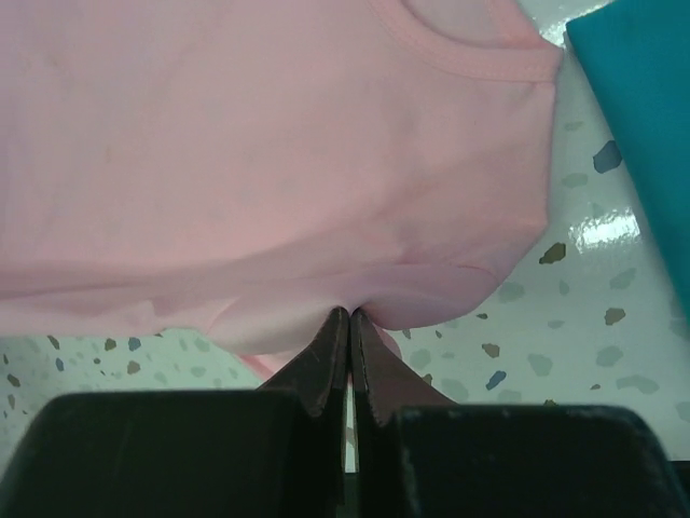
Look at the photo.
the surface at <380, 16> distance to camera - 0.219m
the surface at <594, 142> range from camera - 0.202m
range the surface at <464, 395> to the surface at <445, 229> - 0.205m
the surface at <208, 44> range from camera - 0.259m
